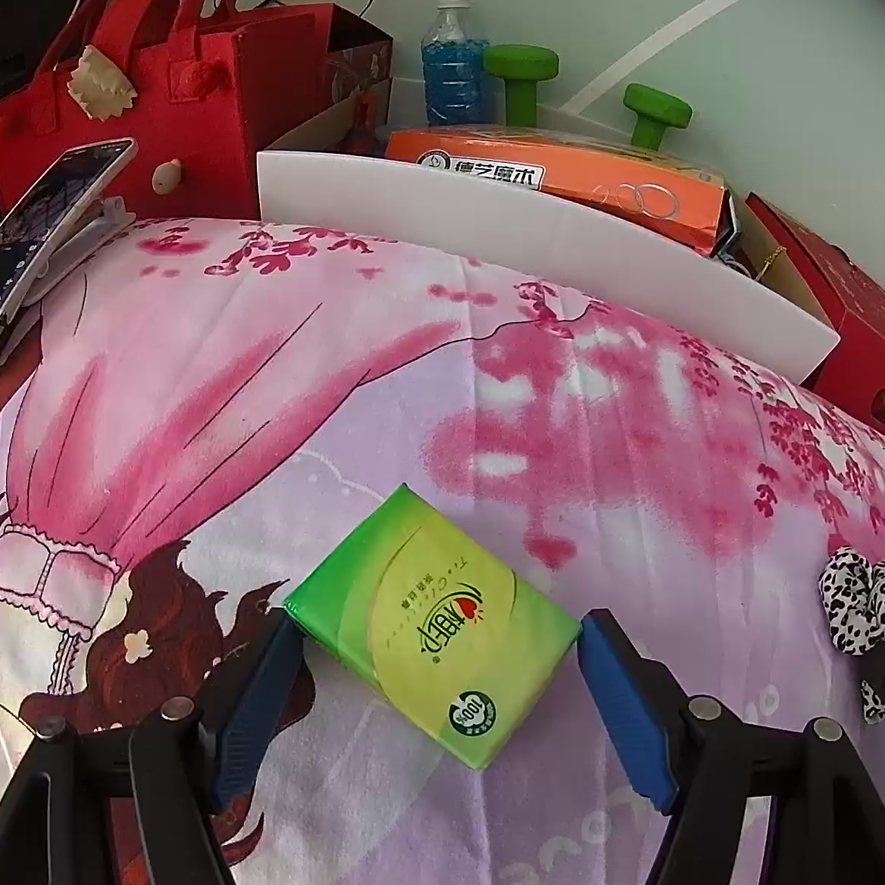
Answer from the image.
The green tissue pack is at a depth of 10.8cm.
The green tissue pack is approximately 6.1cm in width.
